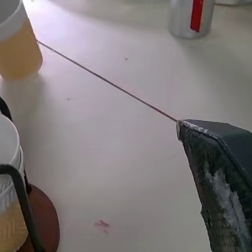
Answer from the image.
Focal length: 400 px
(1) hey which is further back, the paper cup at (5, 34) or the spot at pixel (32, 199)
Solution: The paper cup at (5, 34).
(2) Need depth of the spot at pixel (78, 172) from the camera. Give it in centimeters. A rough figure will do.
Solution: 35 cm.
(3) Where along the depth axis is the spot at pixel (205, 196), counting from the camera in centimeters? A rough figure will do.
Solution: 9 cm.
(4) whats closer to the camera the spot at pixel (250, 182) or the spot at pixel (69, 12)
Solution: The spot at pixel (250, 182).
